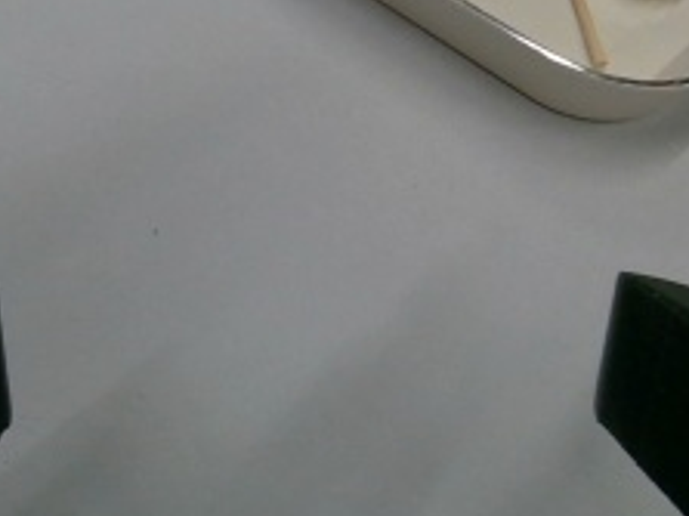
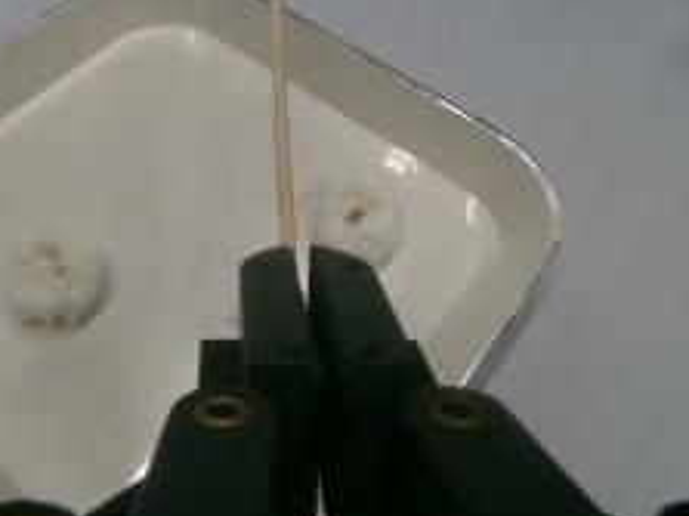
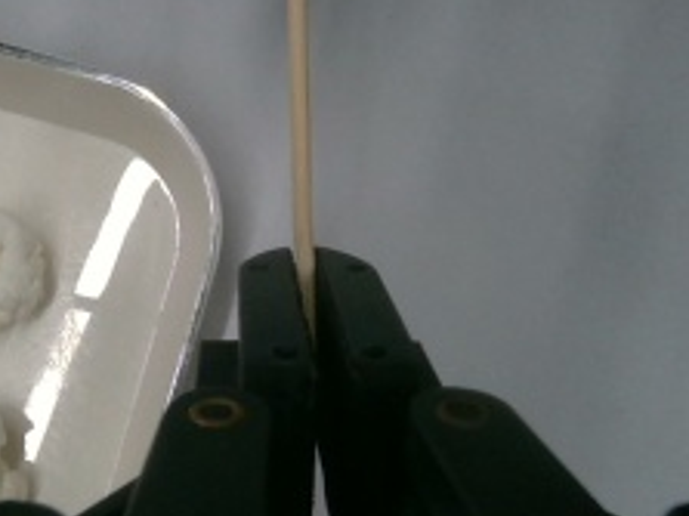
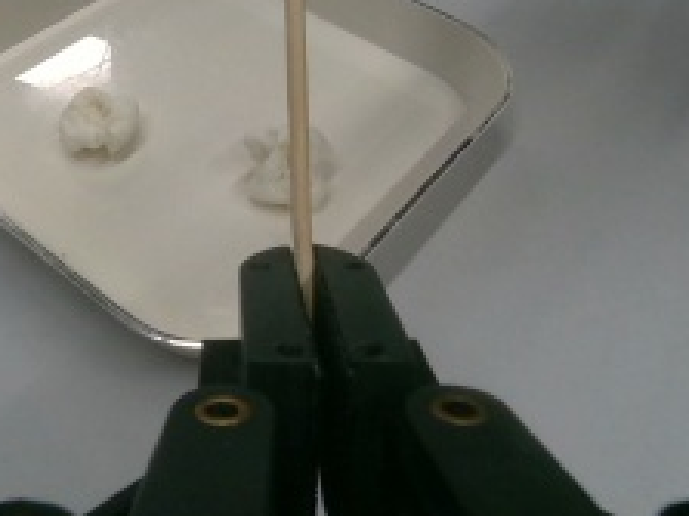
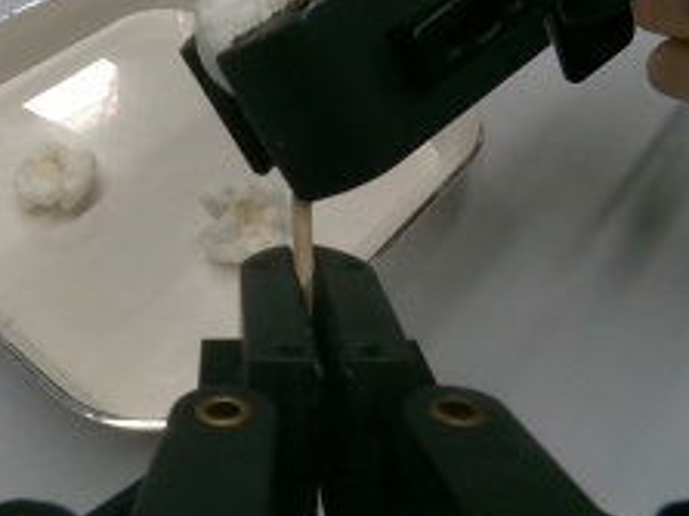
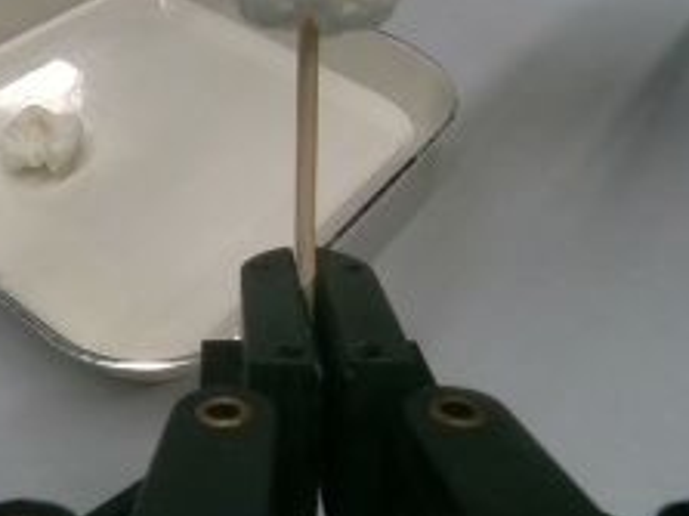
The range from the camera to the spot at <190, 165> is 19.4 centimetres.
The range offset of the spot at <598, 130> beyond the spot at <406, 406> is 17.5 centimetres.
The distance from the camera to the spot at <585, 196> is 22.3 centimetres.
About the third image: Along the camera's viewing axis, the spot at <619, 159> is 15.6 centimetres out.
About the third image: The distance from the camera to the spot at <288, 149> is 14.5 centimetres.
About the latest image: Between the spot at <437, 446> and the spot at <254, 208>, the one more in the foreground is the spot at <437, 446>.
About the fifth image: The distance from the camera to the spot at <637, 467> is 16.3 centimetres.
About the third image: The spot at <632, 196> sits 15.6 centimetres from the camera.
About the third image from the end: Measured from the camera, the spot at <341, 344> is 7.9 centimetres away.
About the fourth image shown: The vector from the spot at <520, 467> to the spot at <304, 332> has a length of 3.0 centimetres.
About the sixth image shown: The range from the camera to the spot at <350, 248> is 18.9 centimetres.
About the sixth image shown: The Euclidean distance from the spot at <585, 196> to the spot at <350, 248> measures 8.1 centimetres.
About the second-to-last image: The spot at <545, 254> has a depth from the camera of 20.1 centimetres.
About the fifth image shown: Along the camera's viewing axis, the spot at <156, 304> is 16.6 centimetres out.
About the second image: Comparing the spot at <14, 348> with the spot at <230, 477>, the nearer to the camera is the spot at <230, 477>.
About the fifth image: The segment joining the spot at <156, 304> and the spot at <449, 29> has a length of 10.8 centimetres.
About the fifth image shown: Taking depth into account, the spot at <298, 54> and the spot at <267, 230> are 9.6 centimetres apart.
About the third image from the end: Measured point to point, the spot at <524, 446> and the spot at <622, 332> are 12.8 centimetres apart.
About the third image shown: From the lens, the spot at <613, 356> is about 15.1 centimetres away.
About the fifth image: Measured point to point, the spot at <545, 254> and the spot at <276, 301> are 13.0 centimetres apart.
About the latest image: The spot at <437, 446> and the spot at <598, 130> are 20.5 centimetres apart.
